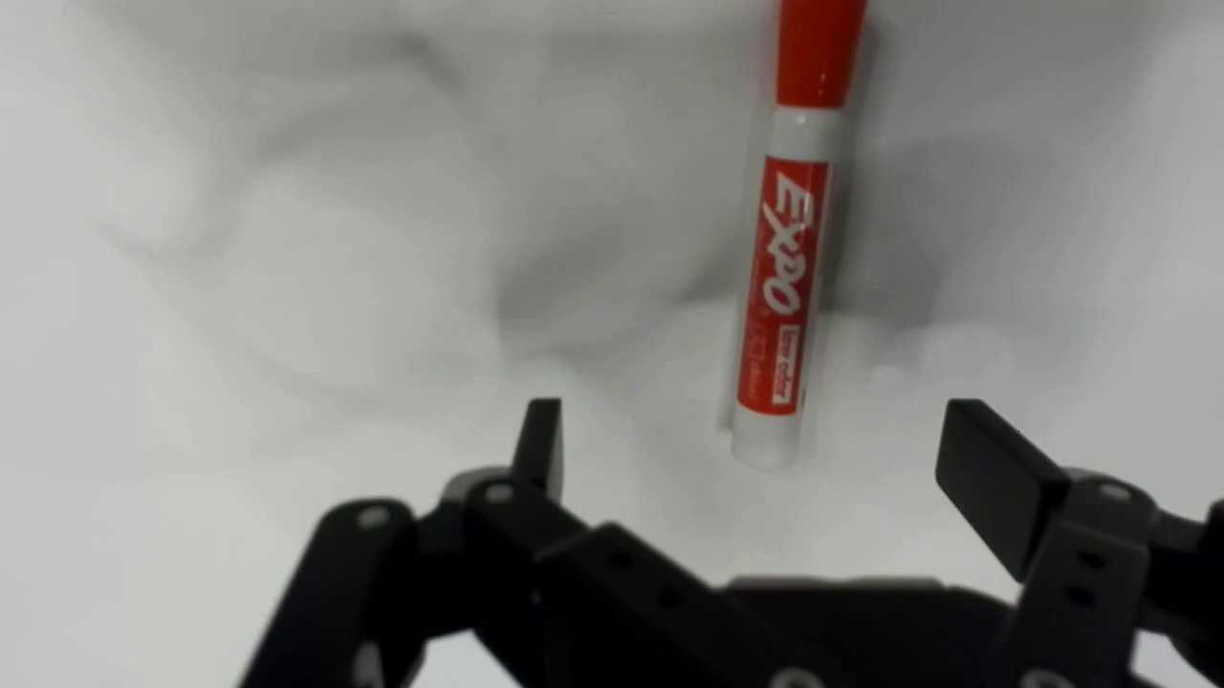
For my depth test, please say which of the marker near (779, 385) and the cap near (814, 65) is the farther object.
marker
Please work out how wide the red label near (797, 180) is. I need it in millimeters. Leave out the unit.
15
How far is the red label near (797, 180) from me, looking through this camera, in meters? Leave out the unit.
0.163
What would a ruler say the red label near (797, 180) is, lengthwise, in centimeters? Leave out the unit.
6.4
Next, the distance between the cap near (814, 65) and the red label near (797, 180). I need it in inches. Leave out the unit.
1.0
